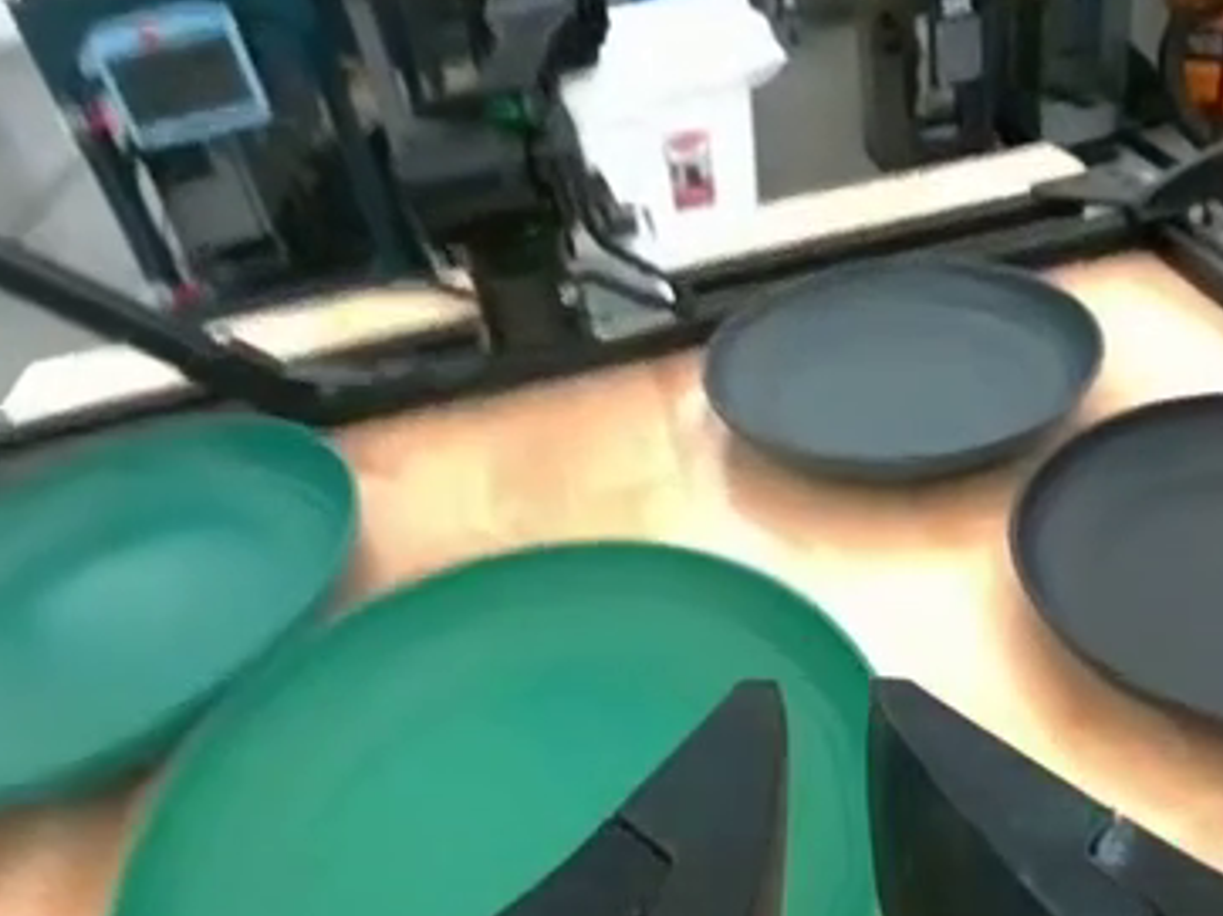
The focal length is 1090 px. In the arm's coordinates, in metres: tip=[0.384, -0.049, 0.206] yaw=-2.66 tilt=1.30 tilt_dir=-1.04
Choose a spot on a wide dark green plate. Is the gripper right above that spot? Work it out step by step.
Wide dark green plate: at (393, 779)
Spot straight below the gripper: below the picture
Gap right in the picture ≈ -0.163 m
Gap up in the picture ≈ 0.188 m
Picture right, in the arm's axes = (cos(yaw), sin(yaw)) = (cos(-2.66), sin(-2.66)) = (-0.886, -0.463)
Picture up, in the arm's axes = (-sin(yaw), cos(yaw)) = (0.463, -0.886)
Move = gap right × picture right + gap up × picture up = -0.163 × (-0.886, -0.463) + 0.188 × (0.463, -0.886) = (0.231, -0.091) m
New position = tip + move = (0.384, -0.049) + (0.231, -0.091) = (0.615, -0.140) m
Distance to move = √(0.231² + (-0.091)²) = 0.248 m
Lined up (within 0.02 m)? 0.248 ≥ 0.02, so no
